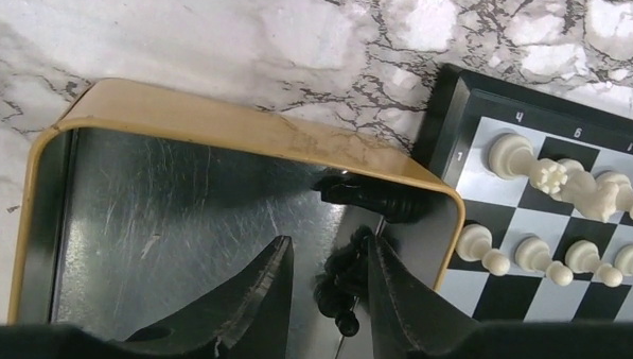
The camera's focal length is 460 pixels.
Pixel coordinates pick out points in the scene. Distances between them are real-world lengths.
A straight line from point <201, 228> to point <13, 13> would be 0.084 metres long.
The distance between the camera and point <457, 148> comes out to 0.168 metres.
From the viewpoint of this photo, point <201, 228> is 0.168 metres away.
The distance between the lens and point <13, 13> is 0.135 metres.
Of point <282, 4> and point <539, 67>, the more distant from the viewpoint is point <539, 67>.
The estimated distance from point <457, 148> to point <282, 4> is 0.079 metres.
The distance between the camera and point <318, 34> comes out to 0.157 metres.
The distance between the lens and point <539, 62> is 0.183 metres.
